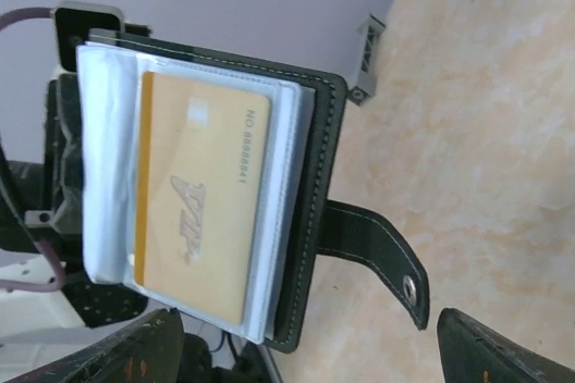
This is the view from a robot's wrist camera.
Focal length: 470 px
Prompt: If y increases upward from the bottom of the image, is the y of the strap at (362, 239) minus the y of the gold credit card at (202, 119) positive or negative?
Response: Negative.

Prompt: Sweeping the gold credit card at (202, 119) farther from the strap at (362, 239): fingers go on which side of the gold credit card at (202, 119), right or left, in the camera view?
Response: Right.

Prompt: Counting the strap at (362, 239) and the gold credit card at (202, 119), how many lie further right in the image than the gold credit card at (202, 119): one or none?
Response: One.

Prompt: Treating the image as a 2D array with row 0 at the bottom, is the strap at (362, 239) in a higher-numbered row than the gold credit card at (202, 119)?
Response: No.

